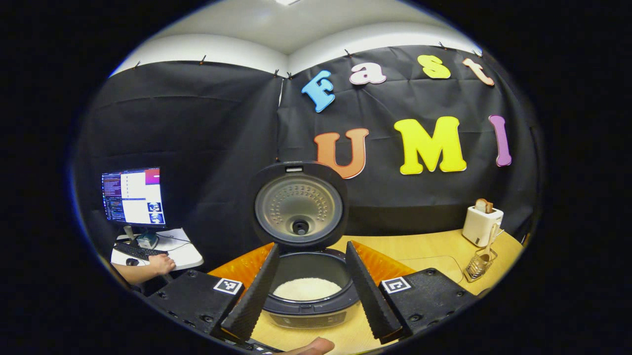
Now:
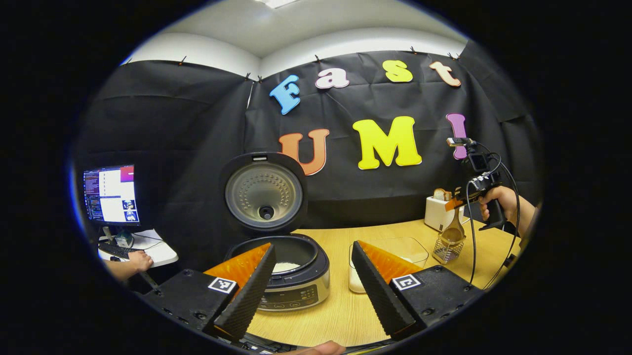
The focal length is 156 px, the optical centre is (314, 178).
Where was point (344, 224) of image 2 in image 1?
[380, 232]
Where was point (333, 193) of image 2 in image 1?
[372, 198]
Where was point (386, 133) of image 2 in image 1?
[430, 134]
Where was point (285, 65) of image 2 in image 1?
[314, 60]
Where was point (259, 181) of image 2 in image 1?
[293, 194]
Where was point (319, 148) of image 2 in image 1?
[357, 149]
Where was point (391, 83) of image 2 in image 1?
[430, 79]
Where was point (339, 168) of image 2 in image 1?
[379, 172]
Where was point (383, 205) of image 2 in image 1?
[423, 214]
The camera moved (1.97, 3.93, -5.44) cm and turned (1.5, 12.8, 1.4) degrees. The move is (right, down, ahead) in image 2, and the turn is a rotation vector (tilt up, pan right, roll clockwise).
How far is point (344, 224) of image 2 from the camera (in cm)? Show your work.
Same point in image 1: (380, 232)
Lens distortion: too large to triangulate
Estimated depth: about 81.1 cm
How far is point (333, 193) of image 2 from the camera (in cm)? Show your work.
Same point in image 1: (372, 198)
Lens distortion: small
With the camera's turn undone = (372, 198) rotated by (-1.5, -12.8, -1.4) degrees = (335, 200)
Shift in y = 200 - 193 = 7 px, too small to triangulate
Estimated depth: about 81.4 cm
